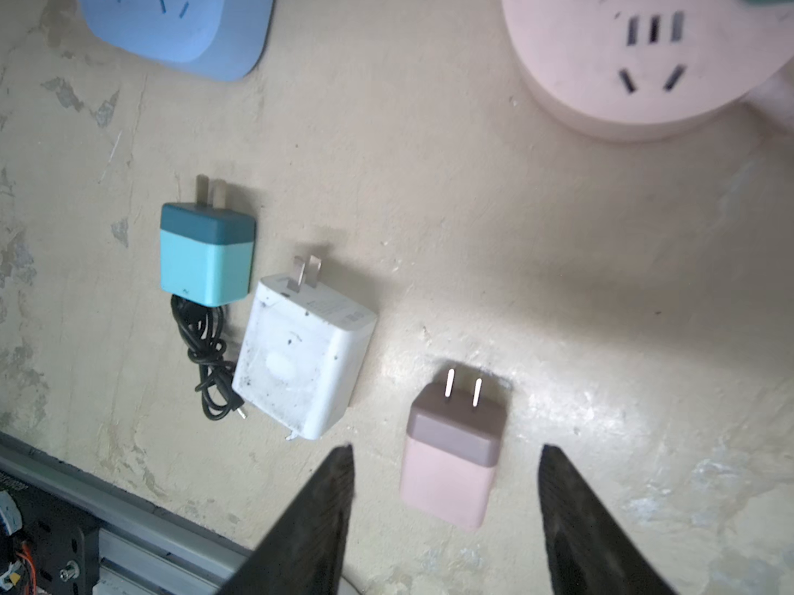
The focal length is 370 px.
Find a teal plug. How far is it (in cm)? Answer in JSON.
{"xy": [206, 253], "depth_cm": 18.6}
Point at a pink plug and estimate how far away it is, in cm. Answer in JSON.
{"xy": [452, 461], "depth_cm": 15.9}
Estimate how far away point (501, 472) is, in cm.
18.1
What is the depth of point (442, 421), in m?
0.159
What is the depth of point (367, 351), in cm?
19.6
